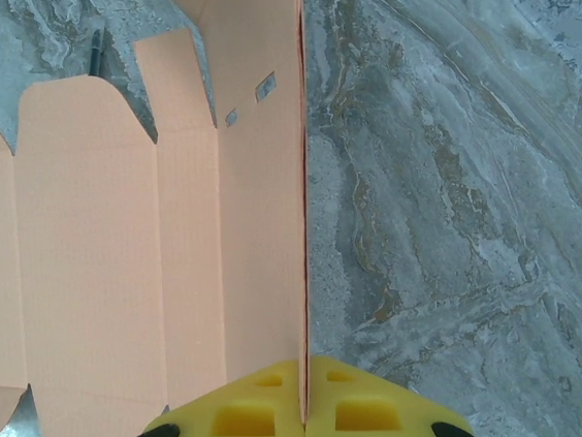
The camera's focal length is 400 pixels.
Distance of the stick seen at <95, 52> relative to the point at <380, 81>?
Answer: It's about 9.8 inches.
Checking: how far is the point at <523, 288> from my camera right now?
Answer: The camera is 14.0 inches from the point at <523, 288>.
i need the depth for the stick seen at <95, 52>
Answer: Close to 13.0 inches.
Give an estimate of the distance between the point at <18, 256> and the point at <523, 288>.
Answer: Roughly 15.5 inches.
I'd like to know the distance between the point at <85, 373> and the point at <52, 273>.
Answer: It comes to 2.4 inches.
